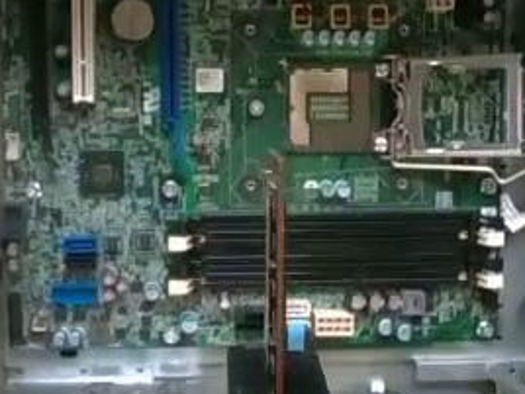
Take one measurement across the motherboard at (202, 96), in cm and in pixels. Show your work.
Real size: about 24.4 cm
Endpoints: (0, 98), (509, 95)
Apparent size = sqrt((509 - 0)^2 + (98 - 95)^2) = 509 px
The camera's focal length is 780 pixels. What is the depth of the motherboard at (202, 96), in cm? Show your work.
Distance from the camera = focal length * real size / apparent size = 780 * 24.4 / 509 = 37.4 cm
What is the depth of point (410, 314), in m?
0.38
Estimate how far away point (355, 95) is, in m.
0.38
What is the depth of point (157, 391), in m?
0.38
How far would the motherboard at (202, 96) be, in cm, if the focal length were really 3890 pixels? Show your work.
Distance from the camera = focal length * real size / apparent size = 3890 * 24.4 / 509 = 186.5 cm
